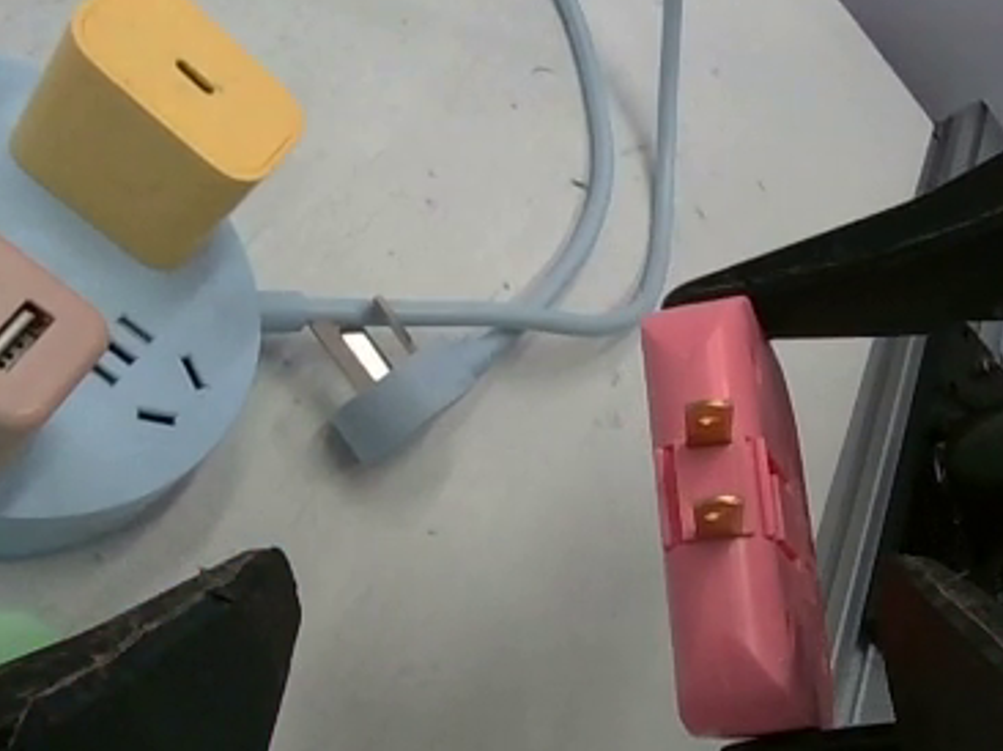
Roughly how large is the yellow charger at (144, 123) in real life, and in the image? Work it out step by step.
True span ≈ 4.9 cm
Opposite edges: (68, 207), (225, 35)
Span in the image = √((225 - 68)² + (207 - 35)²) = 233 px
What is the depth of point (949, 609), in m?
0.12
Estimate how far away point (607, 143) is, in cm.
39.1
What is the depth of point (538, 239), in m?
0.36
